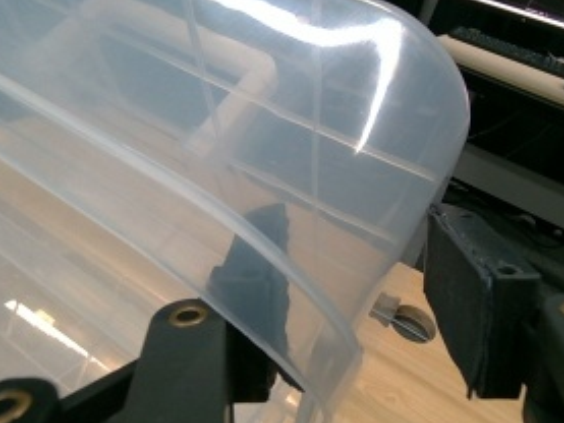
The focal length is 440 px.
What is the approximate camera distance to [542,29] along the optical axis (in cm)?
143.9

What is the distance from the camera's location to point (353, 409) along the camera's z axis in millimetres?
352

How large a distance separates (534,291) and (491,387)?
1.9 cm

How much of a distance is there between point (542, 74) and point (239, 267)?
141.7 cm

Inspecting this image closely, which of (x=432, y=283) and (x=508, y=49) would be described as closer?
(x=432, y=283)

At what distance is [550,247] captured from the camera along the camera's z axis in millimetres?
1891

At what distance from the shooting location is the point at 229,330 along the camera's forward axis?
0.233 feet

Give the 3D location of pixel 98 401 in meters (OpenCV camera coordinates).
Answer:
(-0.025, 0.026, 0.063)

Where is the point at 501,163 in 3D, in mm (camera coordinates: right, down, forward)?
(835, -181, 1608)

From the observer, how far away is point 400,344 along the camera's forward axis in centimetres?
41.6

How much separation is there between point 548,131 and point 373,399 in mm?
1753

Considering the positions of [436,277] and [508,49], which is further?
[508,49]

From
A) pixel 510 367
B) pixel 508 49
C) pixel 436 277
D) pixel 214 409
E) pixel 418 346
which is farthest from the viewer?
pixel 508 49

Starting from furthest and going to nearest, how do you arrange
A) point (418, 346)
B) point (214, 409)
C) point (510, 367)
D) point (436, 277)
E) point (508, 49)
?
point (508, 49)
point (418, 346)
point (436, 277)
point (510, 367)
point (214, 409)

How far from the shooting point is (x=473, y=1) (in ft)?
4.725

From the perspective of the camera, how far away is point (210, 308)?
0.075 metres

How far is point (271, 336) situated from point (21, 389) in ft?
0.116

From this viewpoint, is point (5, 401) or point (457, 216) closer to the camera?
point (5, 401)

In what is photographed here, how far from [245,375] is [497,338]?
4.3 centimetres

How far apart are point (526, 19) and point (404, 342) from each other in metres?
1.417

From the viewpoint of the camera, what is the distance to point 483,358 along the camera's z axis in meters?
0.073

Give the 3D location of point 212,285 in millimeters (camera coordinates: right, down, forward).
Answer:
(-11, 12, 75)

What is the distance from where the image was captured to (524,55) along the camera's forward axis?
1.301 m
